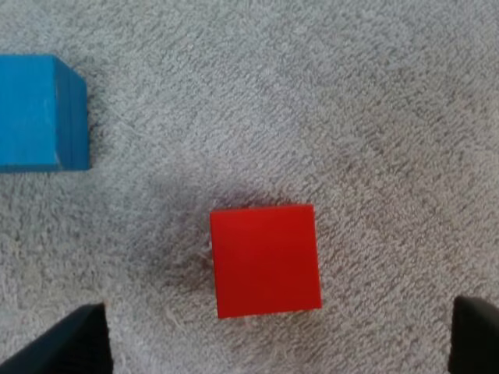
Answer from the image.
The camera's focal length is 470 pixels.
Distance of the red cube at <265, 259> relative to the blue cube at <38, 114>, in millimeters?
=> 93
Camera-to-blue cube at <38, 114> range, in millimeters?
=> 155
Before the grasp: does the red cube at <265, 259> fit within a 98 millimetres grip aperture?
=> yes
Compute the depth of the red cube at <265, 259> in camera coordinates. Give it in millimeters.
=> 179
